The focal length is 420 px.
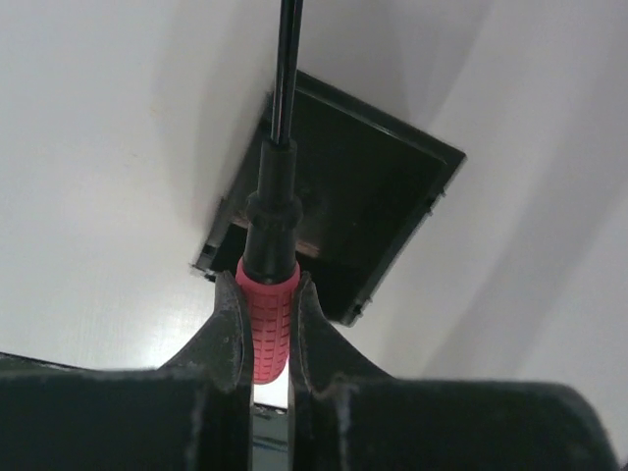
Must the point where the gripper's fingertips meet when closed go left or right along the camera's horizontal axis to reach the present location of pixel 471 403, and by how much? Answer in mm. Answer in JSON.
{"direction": "right", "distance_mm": 27}

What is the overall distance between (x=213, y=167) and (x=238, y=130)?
36 mm

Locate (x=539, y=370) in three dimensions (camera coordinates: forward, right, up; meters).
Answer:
(0.460, 0.234, -0.141)

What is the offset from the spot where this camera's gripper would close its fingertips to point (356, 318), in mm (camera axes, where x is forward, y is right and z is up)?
(160, 44, -43)

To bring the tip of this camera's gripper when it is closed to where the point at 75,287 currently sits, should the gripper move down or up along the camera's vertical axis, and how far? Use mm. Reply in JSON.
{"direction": "down", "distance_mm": 31}

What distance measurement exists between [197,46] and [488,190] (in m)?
0.249

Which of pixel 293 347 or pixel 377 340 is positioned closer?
pixel 293 347

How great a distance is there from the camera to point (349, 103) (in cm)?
23.9

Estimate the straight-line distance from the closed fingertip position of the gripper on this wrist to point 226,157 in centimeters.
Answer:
19.8

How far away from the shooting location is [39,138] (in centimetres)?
30.3

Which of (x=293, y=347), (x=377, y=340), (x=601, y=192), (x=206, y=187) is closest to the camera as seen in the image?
(x=293, y=347)

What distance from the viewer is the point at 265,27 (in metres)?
0.281

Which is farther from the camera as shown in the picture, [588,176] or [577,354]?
[577,354]

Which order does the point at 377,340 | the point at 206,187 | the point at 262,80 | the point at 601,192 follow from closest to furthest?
the point at 262,80, the point at 206,187, the point at 601,192, the point at 377,340

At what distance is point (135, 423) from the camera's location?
31 mm

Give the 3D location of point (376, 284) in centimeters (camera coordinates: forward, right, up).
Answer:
(29.7, 4.2, -3.4)

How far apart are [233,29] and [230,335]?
9.86 inches

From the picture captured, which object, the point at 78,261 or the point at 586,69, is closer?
the point at 586,69

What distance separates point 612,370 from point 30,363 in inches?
23.86

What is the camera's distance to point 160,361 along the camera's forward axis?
0.419m

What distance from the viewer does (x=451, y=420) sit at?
0.111ft

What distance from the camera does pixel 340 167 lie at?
10.64 inches

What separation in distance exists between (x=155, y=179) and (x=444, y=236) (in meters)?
0.246

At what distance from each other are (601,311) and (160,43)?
1.493 ft

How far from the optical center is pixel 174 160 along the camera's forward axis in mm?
320

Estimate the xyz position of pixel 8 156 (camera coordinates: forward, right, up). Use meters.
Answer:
(0.307, -0.238, 0.061)

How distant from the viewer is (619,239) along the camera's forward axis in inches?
15.27
